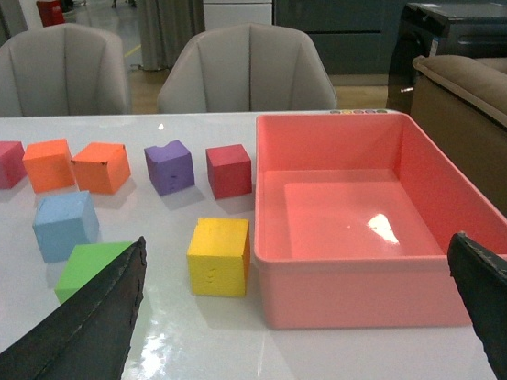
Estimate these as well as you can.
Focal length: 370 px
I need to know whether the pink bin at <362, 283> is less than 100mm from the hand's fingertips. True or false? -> false
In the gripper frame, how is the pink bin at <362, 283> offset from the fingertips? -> right by 93mm / down by 194mm / forward by 161mm
